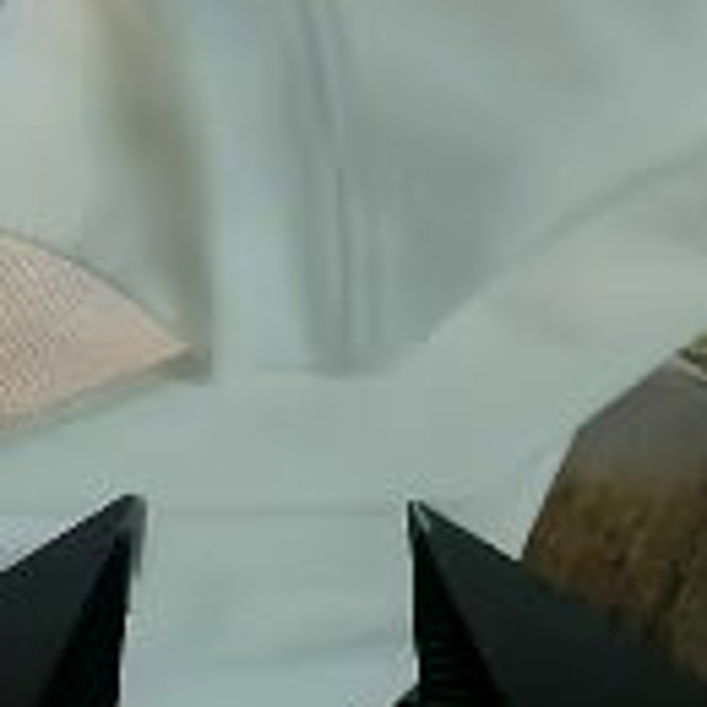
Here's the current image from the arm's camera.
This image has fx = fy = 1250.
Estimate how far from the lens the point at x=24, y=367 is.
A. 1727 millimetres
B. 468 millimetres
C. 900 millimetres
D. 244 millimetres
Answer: D
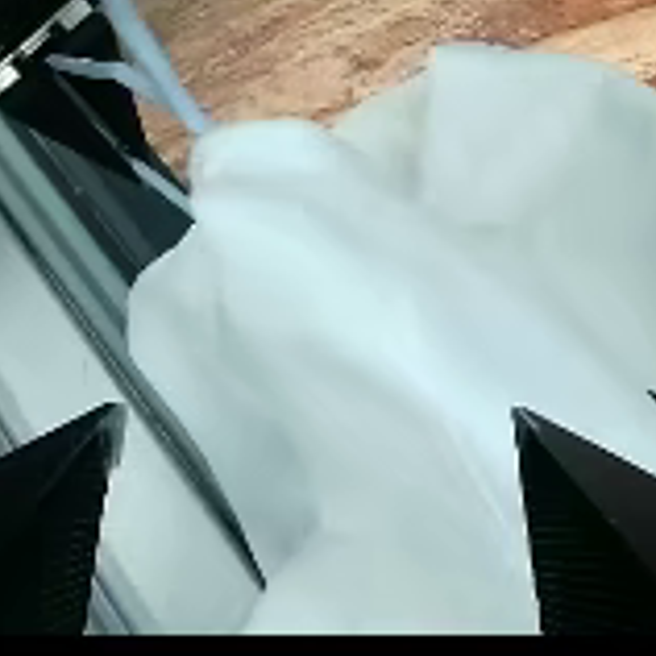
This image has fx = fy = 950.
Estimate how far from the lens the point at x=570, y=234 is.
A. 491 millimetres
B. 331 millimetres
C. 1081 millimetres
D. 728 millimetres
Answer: A
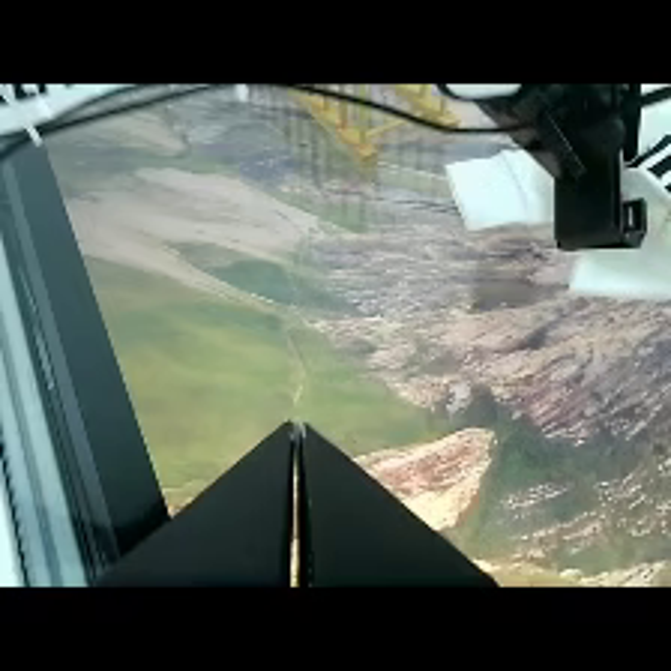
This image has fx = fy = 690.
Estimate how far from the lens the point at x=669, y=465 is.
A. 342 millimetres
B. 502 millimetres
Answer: B
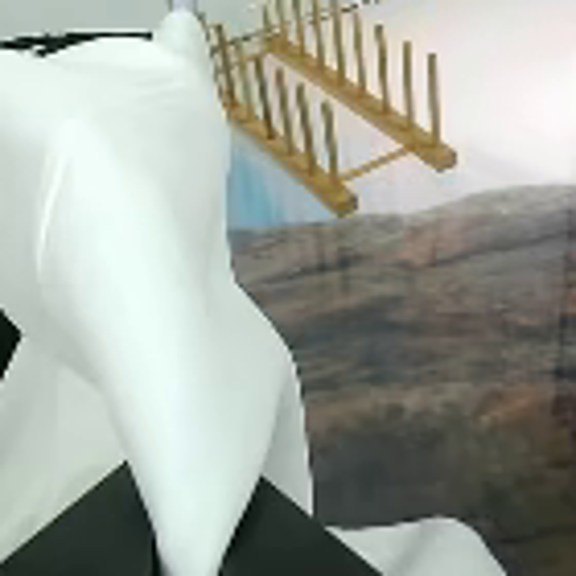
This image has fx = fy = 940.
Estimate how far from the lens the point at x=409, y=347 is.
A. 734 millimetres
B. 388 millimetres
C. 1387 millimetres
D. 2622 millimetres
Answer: A
